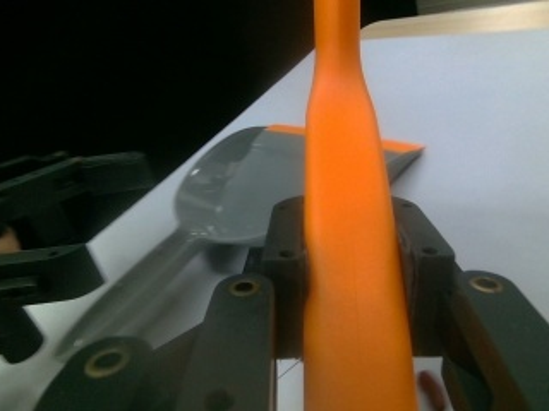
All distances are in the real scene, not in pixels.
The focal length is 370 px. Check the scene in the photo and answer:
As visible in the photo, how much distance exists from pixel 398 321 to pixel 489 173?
185 mm

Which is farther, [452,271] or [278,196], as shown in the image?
[278,196]

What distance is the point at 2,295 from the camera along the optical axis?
0.16m

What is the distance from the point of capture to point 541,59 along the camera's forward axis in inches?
10.53

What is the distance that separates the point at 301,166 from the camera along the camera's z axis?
1.017 ft

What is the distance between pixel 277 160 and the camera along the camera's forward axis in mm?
338

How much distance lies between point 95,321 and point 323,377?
201 millimetres

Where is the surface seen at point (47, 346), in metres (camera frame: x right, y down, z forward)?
(-0.170, 0.106, 0.295)

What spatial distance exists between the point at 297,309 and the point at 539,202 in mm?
178

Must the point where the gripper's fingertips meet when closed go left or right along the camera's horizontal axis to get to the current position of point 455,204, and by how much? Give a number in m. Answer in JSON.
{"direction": "right", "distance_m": 0.088}

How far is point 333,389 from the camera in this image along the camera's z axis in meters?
0.07

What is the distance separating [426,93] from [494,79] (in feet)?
0.17

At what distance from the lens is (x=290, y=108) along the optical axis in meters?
0.41

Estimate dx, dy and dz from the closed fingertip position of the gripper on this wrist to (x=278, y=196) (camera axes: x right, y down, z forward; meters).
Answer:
(-0.015, -0.014, 0.187)

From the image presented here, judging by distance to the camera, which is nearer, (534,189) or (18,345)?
(534,189)

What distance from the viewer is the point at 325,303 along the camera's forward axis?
0.07 meters

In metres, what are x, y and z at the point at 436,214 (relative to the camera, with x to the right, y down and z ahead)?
(0.097, 0.006, 0.214)

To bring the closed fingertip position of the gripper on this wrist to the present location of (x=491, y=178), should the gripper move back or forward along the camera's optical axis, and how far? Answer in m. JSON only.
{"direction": "forward", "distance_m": 0.102}

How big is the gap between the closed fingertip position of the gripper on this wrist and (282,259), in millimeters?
41

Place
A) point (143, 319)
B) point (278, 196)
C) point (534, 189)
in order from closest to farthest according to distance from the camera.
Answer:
point (534, 189), point (143, 319), point (278, 196)

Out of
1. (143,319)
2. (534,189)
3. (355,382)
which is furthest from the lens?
(143,319)

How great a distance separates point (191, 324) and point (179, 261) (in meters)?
0.04

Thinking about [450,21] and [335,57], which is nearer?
[335,57]

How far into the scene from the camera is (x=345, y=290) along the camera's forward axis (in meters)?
0.07

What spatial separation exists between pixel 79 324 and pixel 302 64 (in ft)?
1.27

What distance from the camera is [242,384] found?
4.8 centimetres

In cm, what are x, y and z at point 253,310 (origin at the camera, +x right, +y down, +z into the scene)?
(-0.3, 1.8, 6.3)
